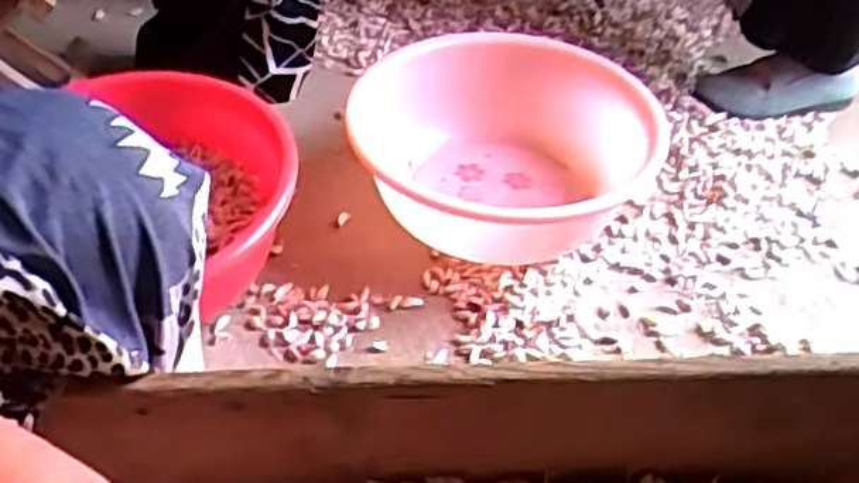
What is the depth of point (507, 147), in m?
0.960
